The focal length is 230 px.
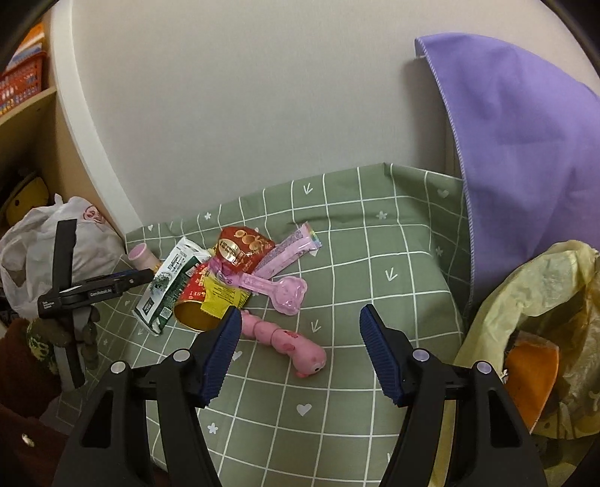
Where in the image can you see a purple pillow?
(525, 149)

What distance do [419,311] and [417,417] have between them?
189 mm

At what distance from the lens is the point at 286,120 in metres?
0.276

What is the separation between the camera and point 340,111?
25.6cm

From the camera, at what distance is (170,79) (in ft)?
0.794

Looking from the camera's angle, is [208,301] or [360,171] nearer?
[208,301]

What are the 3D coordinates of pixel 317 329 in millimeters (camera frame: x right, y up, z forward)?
(19, -86, 249)

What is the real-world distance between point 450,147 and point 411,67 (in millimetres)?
114

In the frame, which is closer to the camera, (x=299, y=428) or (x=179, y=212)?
(x=299, y=428)

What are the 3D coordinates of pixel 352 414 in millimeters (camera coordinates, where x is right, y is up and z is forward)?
(48, -151, 174)

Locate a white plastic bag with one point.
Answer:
[38,232]

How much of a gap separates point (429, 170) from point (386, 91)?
125 mm

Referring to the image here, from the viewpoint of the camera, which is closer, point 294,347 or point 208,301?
point 294,347

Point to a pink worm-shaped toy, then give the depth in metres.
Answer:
(285, 337), 0.218 metres

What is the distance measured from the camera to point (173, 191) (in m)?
0.389

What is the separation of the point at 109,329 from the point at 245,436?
0.315 metres

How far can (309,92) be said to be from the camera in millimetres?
245

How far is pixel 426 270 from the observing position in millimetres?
229

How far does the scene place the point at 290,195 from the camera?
30.9 centimetres

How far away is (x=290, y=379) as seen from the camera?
21.4 centimetres

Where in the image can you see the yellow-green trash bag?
(525,299)
